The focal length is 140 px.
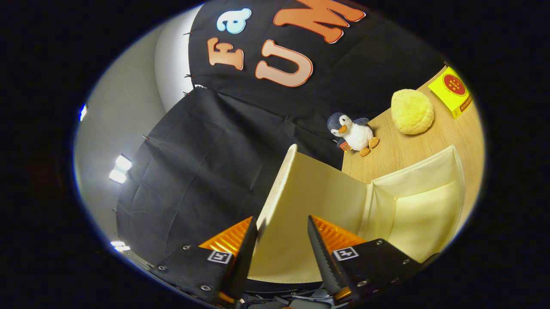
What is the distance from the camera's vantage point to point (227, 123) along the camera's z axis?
102.0 cm

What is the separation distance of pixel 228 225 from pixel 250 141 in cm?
70.3

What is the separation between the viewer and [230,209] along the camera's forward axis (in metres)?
0.86

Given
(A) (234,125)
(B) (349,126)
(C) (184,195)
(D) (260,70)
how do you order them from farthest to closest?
(A) (234,125)
(C) (184,195)
(D) (260,70)
(B) (349,126)

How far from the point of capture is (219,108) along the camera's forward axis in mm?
1033

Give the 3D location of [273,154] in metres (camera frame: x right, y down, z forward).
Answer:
(-0.044, -0.048, 1.018)

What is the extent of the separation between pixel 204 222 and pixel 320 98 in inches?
47.43

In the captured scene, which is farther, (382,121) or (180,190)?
(180,190)

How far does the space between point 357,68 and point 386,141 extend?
1.362 feet

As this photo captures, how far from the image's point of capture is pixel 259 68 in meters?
0.68

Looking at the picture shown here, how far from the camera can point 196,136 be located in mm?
965

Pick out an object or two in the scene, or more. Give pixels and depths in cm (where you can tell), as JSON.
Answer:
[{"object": "wooden table", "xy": [399, 150], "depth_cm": 36.2}, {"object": "storage box", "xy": [423, 214]}]

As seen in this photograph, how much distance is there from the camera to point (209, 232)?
2.562 ft

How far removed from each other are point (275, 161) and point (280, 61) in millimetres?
755

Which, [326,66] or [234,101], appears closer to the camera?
[326,66]

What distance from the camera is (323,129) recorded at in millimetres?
934

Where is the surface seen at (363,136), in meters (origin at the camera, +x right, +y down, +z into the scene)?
(0.336, -0.107, 0.483)

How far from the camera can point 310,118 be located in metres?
0.93
